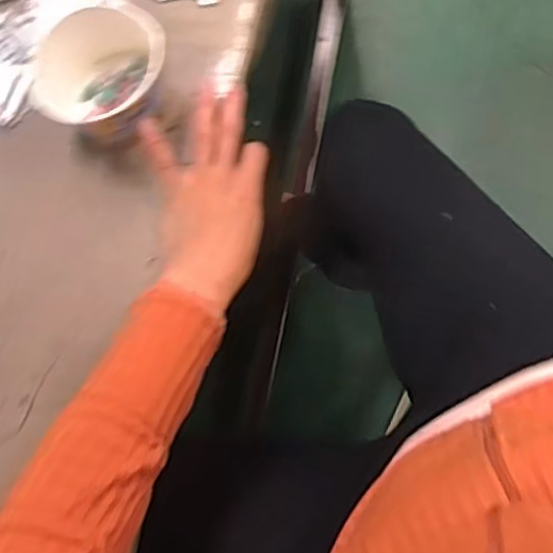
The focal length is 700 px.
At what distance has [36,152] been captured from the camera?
55.4 cm

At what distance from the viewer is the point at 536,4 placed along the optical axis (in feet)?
4.30

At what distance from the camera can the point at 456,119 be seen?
4.404 feet

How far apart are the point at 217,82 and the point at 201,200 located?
0.11 meters

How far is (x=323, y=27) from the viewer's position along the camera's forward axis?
130.4cm

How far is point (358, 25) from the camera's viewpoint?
55.41 inches

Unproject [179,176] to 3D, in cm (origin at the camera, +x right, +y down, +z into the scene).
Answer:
(-7.1, -7.6, 51.1)

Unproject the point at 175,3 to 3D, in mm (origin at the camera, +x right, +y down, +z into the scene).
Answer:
(-87, -232, 559)

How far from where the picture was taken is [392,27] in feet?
4.58

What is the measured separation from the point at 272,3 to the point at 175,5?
8.3 centimetres

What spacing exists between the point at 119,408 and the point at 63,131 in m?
0.24

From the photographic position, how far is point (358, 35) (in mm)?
1410

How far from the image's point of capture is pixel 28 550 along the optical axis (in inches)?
15.76

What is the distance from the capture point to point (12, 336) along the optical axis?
0.53 m

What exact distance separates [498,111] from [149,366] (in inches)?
42.24

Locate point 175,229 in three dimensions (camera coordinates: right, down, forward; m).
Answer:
(-0.073, -0.037, 0.509)
